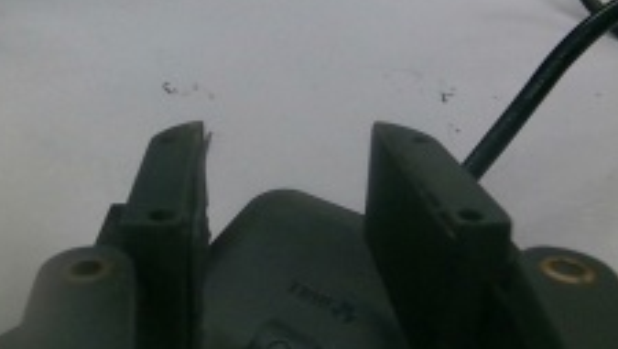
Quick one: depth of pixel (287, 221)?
about 5.4 in
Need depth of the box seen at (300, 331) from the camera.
about 4.6 in
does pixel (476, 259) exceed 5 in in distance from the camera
nope
